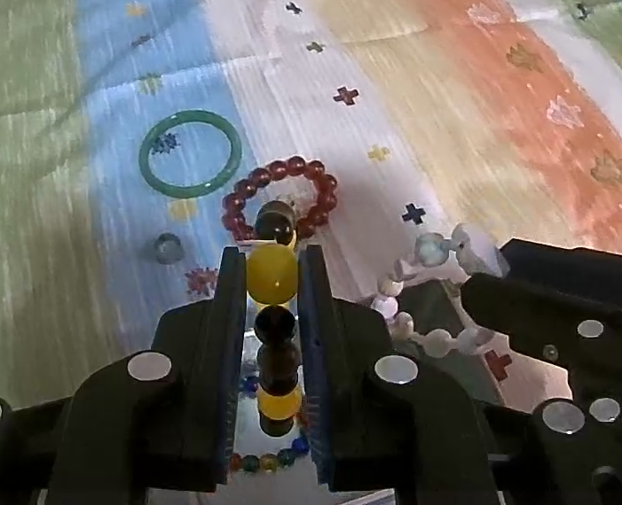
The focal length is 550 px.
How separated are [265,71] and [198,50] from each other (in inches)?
2.48

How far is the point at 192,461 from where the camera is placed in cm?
7.2

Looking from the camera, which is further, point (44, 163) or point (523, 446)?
point (44, 163)

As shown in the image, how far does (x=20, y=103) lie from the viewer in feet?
1.254

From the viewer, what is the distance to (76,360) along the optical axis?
289 mm

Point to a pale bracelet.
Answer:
[426, 302]

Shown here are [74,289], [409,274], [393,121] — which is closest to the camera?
[409,274]

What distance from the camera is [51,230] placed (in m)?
0.331

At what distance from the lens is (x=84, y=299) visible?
1.018 feet

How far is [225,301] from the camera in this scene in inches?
4.05

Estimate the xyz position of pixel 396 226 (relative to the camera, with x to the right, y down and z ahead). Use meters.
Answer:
(0.056, -0.016, 0.358)

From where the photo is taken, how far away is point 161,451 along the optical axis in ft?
0.237

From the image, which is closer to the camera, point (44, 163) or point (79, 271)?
point (79, 271)

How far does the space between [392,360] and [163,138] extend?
33.2 centimetres

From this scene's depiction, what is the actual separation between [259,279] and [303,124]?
11.51 inches

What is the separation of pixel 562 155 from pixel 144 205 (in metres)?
0.325

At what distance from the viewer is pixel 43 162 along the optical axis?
35.8 centimetres

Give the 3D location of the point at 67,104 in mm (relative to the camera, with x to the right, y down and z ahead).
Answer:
(-191, -110, 387)
